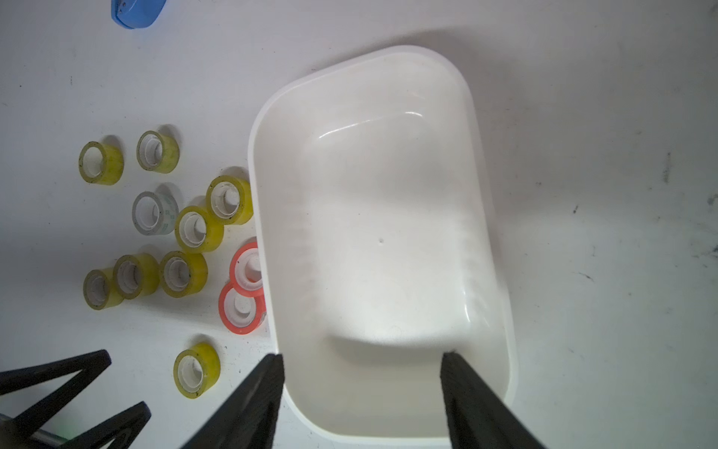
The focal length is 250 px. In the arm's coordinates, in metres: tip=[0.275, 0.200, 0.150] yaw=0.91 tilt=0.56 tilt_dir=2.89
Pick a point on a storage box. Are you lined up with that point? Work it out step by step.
Storage box: at (368, 175)
Going straight down, the gripper lands at: (396, 289)
Offset right in the image ≈ -0.025 m
Offset up in the image ≈ 0.099 m
Image right, in the arm's axes = (cos(yaw), sin(yaw)) = (cos(0.91), sin(0.91)) = (0.614, 0.790)
Image up, in the arm's axes = (-sin(yaw), cos(yaw)) = (-0.790, 0.614)
Move = offset right × image right + offset up × image up = -0.025 × (0.614, 0.790) + 0.099 × (-0.790, 0.614) = (-0.094, 0.041) m
New position = tip + move = (0.275, 0.200) + (-0.094, 0.041) = (0.181, 0.241) m
Length of the move = √((-0.094)² + 0.041²) = 0.103 m
Lined up (within 0.02 m)? 0.103 ≥ 0.02, so no
